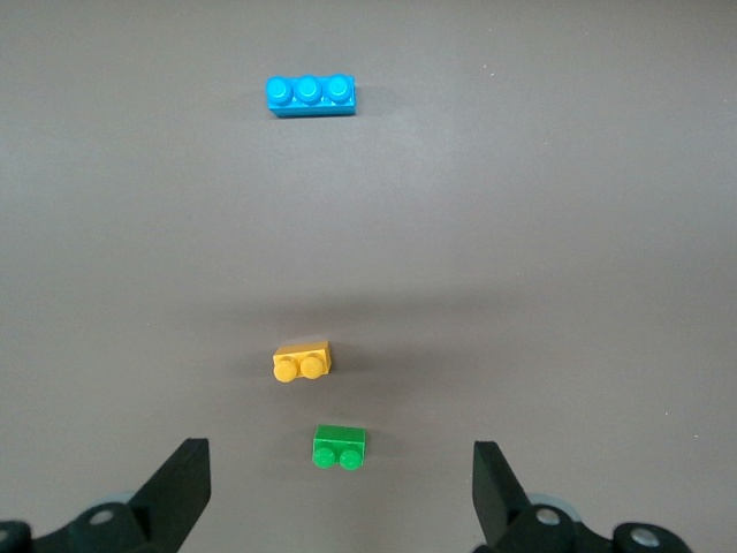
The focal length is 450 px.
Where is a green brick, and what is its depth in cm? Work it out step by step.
Position in the image: (340, 447)
Edges: (312, 445), (365, 450)
Apparent span = sqrt((365 - 312)^2 + (450 - 445)^2) = 53 px
True span ≈ 6.4 cm
Distance = focal length * true span / apparent span = 450 * 6.4 / 53 = 54.3 cm
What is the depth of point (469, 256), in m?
0.542
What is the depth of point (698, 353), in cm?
56.2
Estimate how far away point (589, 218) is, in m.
0.535
